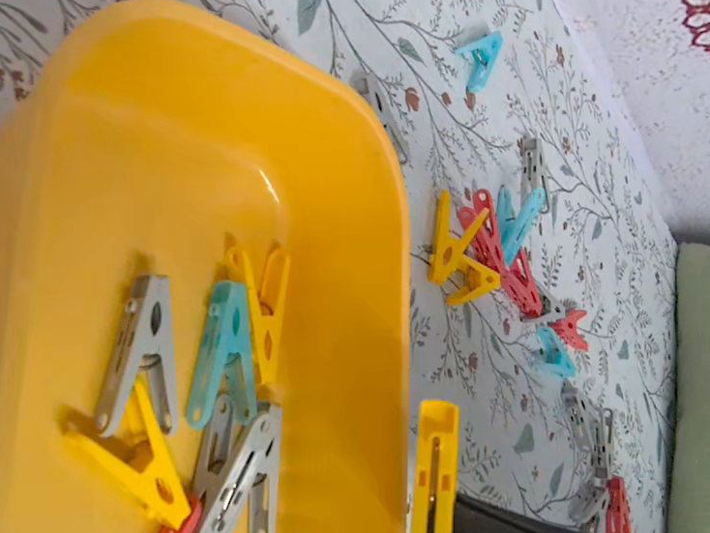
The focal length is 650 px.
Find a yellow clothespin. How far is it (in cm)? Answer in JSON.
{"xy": [450, 257], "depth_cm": 40.2}
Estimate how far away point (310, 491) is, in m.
0.275
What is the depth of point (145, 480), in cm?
22.8
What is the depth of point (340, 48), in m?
0.361
